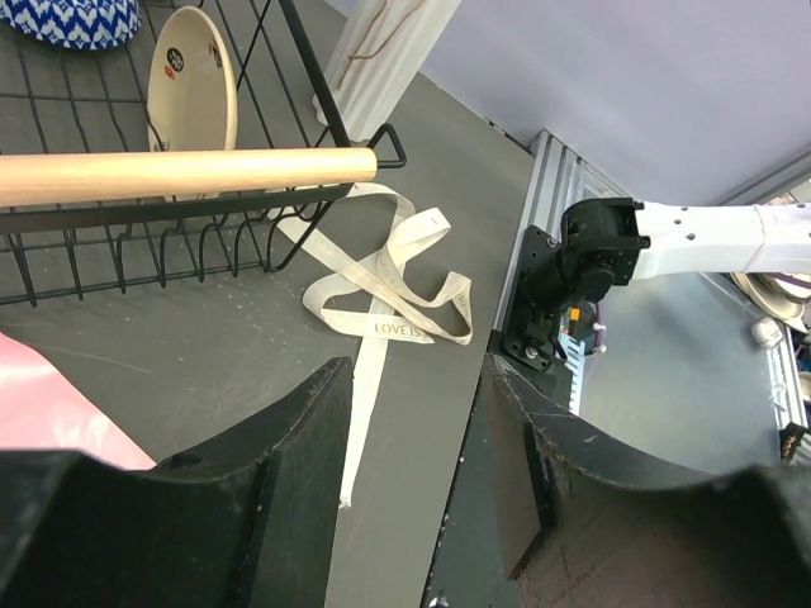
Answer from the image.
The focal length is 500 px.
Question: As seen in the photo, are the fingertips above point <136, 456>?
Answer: Yes.

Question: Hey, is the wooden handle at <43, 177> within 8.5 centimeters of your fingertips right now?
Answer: No.

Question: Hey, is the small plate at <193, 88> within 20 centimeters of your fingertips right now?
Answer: No.

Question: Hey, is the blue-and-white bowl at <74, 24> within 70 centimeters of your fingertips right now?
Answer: Yes.

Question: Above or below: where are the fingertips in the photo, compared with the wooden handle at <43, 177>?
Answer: Below.

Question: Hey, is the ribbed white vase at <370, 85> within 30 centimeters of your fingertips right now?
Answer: No.

